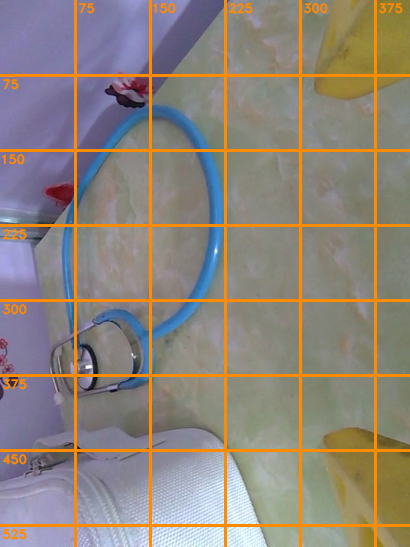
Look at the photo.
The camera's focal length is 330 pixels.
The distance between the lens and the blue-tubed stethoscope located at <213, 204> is 0.212m.
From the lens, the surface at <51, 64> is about 0.273m away.
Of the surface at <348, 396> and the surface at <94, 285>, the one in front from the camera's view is the surface at <348, 396>.
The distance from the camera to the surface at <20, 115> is 0.308m.
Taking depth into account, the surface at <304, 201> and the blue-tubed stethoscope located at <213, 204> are 0.060m apart.
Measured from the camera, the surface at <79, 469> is 0.172m away.
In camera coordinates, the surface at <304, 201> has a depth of 0.177m.
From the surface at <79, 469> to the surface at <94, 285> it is 0.184m.
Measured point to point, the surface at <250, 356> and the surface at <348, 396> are 0.058m apart.
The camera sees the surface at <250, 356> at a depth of 0.199m.
